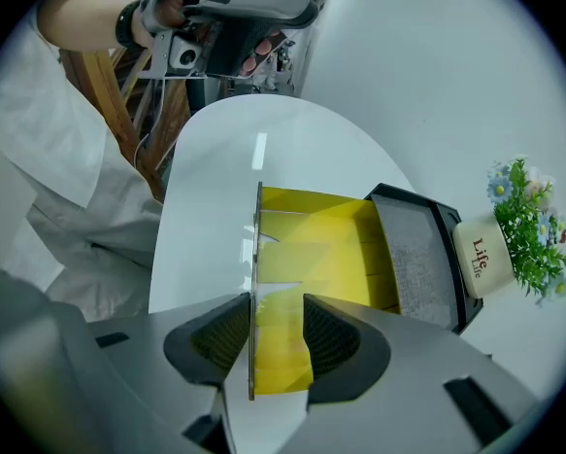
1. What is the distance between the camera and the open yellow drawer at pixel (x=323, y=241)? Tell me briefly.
It's roughly 17.8 cm from the lens.
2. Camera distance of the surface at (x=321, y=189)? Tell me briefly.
Maybe 24.2 cm.
